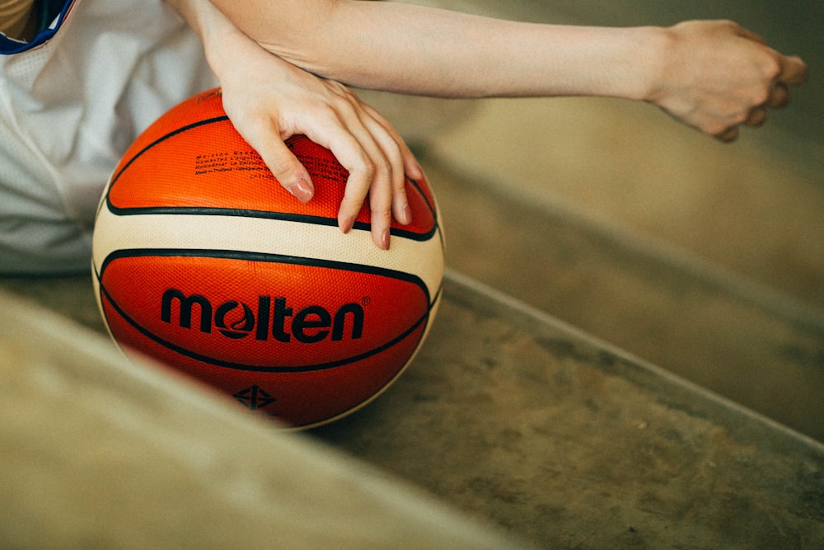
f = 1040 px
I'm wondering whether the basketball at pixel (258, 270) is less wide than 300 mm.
Yes
